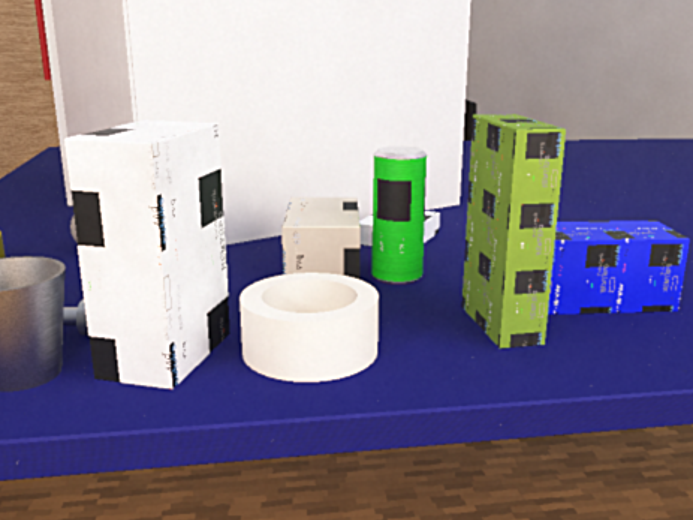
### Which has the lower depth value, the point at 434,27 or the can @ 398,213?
The can @ 398,213 is nearer.

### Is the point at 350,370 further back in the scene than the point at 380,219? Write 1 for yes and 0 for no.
0

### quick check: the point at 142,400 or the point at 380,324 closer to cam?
Pretty sure it's the point at 142,400.

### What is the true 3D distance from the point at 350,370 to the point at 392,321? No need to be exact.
They're about 11cm apart.

